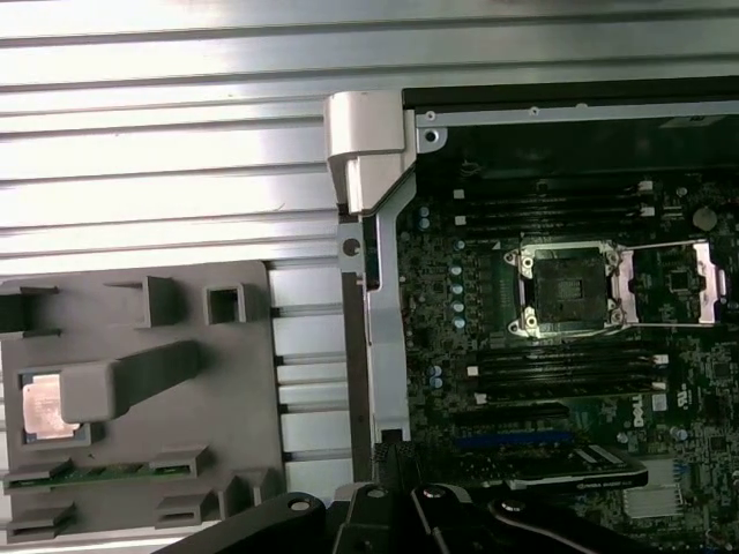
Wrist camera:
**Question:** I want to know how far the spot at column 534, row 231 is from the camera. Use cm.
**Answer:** 36.4 centimetres

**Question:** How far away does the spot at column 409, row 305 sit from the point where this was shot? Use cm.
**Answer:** 36.1 centimetres

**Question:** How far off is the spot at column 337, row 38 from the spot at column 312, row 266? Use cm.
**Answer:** 19.4 centimetres

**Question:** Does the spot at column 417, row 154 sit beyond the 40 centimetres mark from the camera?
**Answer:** no

